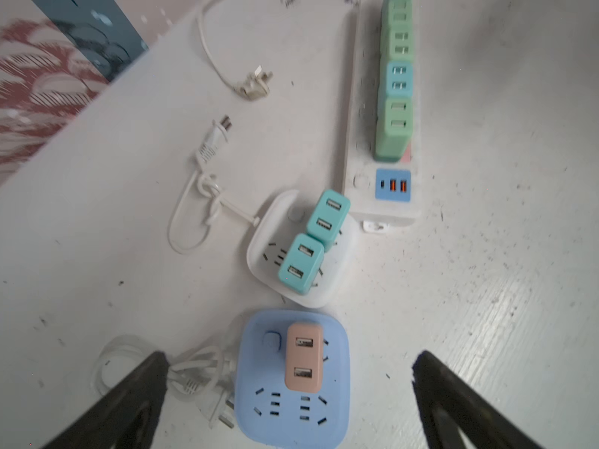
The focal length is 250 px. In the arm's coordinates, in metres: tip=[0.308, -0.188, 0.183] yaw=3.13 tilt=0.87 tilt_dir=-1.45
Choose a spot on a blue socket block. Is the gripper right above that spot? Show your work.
Blue socket block: pixel (304, 257)
Going straight down, the gripper lands at: (307, 348)
Error right in the image ≈ 0.000 m
Error up in the image ≈ 0.061 m
Image right, in the arm's axes = (cos(yaw), sin(yaw)) = (cos(3.13), sin(3.13)) = (-1.000, 0.012)
Image up, in the arm's axes = (-sin(yaw), cos(yaw)) = (-0.012, -1.000)
Move = error right * image right + error up * image up = 0.000 * (-1.000, 0.012) + 0.061 * (-0.012, -1.000) = (-0.001, -0.061) m
New position = tip + move = (0.308, -0.188) + (-0.001, -0.061) = (0.307, -0.249) m
Length of the move = sqrt((-0.001)^2 + (-0.061)^2) = 0.061 m
Lined up (within 0.02 m)? 0.061 >= 0.02, so no
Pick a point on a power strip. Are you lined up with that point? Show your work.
Power strip: pixel (376, 211)
Going straight down, the gripper lands at: (307, 348)
Error right in the image ≈ 0.071 m
Error up in the image ≈ 0.113 m
Image right, in the arm's axes = (cos(yaw), sin(yaw)) = (cos(3.13), sin(3.13)) = (-1.000, 0.012)
Image up, in the arm's axes = (-sin(yaw), cos(yaw)) = (-0.012, -1.000)
Move = error right * image right + error up * image up = 0.071 * (-1.000, 0.012) + 0.113 * (-0.012, -1.000) = (-0.072, -0.112) m
New position = tip + move = (0.308, -0.188) + (-0.072, -0.112) = (0.236, -0.300) m
Length of the move = sqrt((-0.072)^2 + (-0.112)^2) = 0.133 m
Lined up (within 0.02 m)? 0.133 >= 0.02, so no
